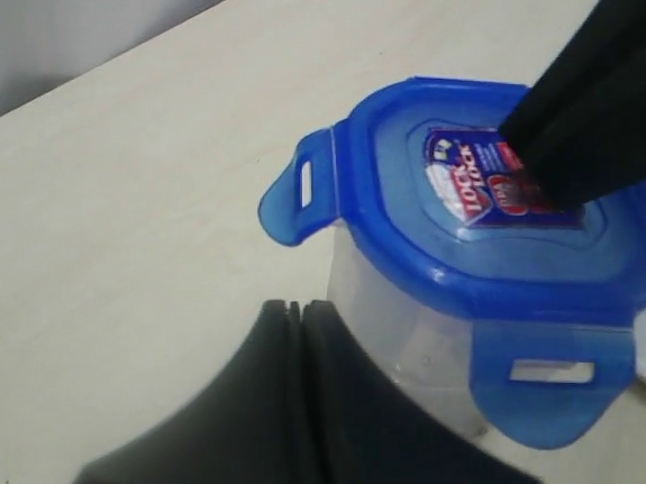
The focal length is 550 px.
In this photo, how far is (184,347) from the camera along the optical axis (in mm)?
297

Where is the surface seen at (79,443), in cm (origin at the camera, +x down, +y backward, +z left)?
(9.3, -26.0, 11.3)

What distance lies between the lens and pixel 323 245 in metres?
0.353

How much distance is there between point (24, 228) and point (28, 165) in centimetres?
5.7

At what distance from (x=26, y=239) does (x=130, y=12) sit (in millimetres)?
234

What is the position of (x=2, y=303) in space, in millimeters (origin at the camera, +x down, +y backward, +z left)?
(34, -301, 175)

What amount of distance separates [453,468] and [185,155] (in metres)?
0.359

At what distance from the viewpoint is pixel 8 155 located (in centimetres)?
37.3

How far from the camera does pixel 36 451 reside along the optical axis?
0.838 feet

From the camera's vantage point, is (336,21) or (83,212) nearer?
(83,212)

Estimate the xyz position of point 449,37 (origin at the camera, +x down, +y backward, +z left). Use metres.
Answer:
(-0.199, -0.538, -0.123)

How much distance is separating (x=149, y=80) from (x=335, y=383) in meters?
0.417

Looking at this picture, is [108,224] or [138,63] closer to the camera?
[108,224]

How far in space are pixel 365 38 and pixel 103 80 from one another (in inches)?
9.44

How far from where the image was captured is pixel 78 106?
0.413 metres

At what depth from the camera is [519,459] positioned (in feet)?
0.920

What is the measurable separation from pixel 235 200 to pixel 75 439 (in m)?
0.171

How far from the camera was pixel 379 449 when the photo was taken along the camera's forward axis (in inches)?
2.60

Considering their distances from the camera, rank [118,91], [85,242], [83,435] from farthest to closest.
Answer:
[118,91] → [85,242] → [83,435]

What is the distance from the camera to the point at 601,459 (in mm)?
284

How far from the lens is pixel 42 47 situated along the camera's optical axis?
0.407 meters

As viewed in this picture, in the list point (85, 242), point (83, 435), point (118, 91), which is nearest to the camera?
point (83, 435)
